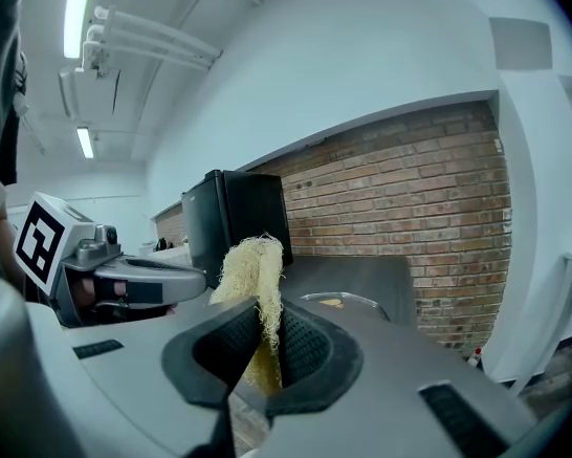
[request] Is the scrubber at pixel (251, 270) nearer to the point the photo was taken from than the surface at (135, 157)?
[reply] yep
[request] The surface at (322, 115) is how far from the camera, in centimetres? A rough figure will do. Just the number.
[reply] 68
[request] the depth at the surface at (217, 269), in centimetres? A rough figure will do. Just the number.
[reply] 60
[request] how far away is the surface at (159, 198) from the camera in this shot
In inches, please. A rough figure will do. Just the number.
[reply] 93
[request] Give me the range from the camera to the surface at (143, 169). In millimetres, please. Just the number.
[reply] 2848
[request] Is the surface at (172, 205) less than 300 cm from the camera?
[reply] yep
